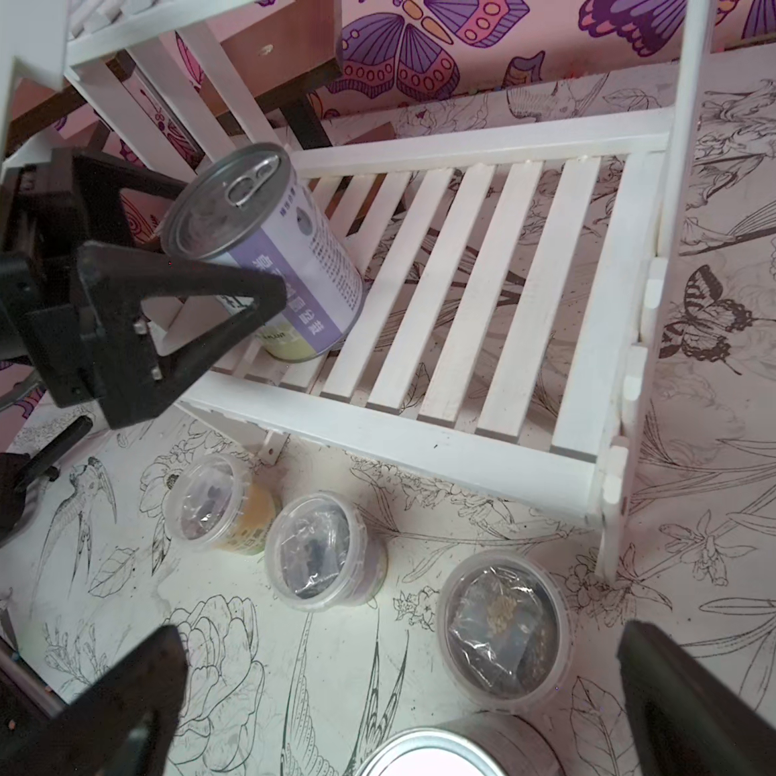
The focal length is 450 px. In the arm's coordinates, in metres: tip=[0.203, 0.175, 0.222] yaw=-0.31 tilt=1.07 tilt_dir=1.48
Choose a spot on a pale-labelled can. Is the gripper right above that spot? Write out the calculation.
Pale-labelled can: at (290, 265)
Where the gripper would land: (528, 683)
Gap right in the image ≈ -0.072 m
Gap up in the image ≈ 0.158 m
Image right, in the arm's axes = (cos(yaw), sin(yaw)) = (cos(-0.31), sin(-0.31)) = (0.952, -0.305)
Image up, in the arm's axes = (-sin(yaw), cos(yaw)) = (0.305, 0.952)
Move = gap right · image right + gap up · image up = -0.072 · (0.952, -0.305) + 0.158 · (0.305, 0.952) = (-0.020, 0.172) m
New position = tip + move = (0.203, 0.175) + (-0.020, 0.172) = (0.183, 0.347) m
Length of the move = √((-0.020)² + 0.172²) = 0.173 m
Lined up (within 0.02 m)? 0.173 ≥ 0.02, so no
